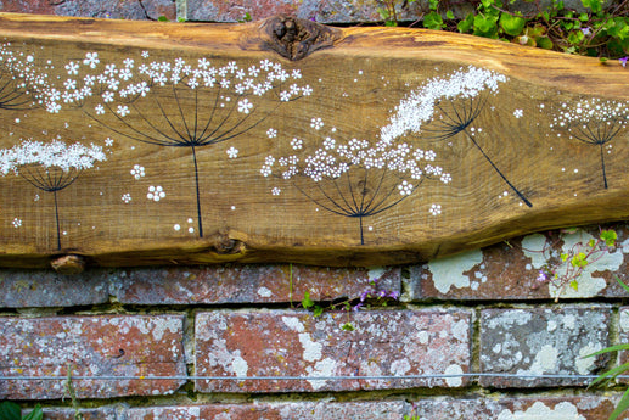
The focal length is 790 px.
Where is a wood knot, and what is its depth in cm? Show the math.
Location: (297, 37)
Edges: (262, 32), (338, 38)
Size in the image = √((338 - 262)² + (38 - 32)²) = 76 px
Physical size ≈ 5.9 cm
Distance = focal length · physical size / size in the image = 790 · 5.9 / 76 = 61.3 cm
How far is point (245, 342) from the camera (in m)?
0.63
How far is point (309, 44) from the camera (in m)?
0.61
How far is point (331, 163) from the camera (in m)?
0.61
